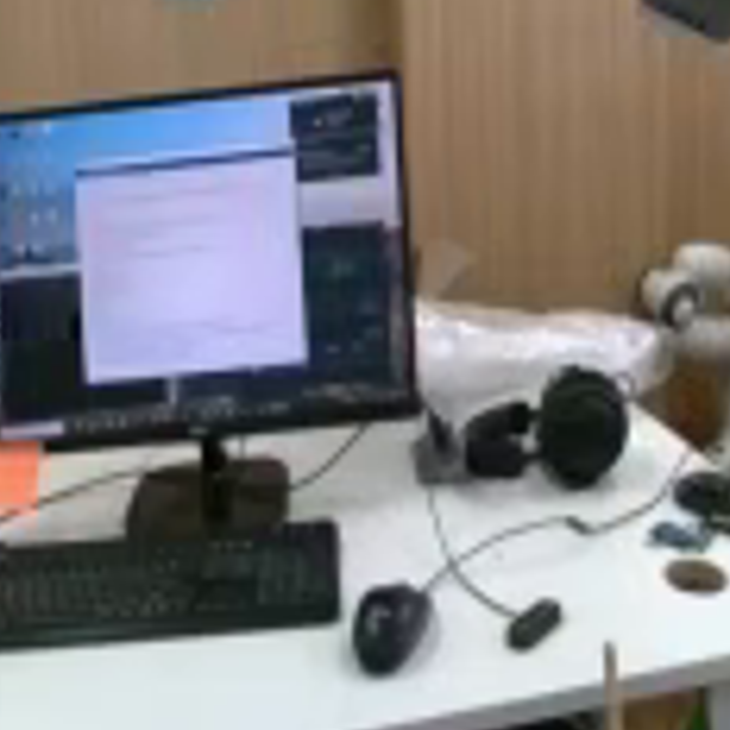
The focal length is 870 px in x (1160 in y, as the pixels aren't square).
Estimate the camera's range to pixel (x=632, y=286). Tell me briefly. Roughly 2.78 metres from the viewpoint.
Is the distance from the camera to pixel (x=720, y=355) greater than the distance to pixel (x=330, y=223)? yep
Give me the range from the camera to the monitor located at (x=191, y=267). Answer in a sentence. That's 1.04 metres.
If I drew a straight line from pixel (x=59, y=78) to the monitor located at (x=191, y=267), how long would it be? Tell me briefly. Looks like 1.79 metres.
Of pixel (x=22, y=311) and pixel (x=437, y=682), which is a longer way from the camera? Answer in a sentence. My answer is pixel (x=22, y=311).
what depth is pixel (x=531, y=191) at
Tell me briefly. 2.67 metres from the camera.
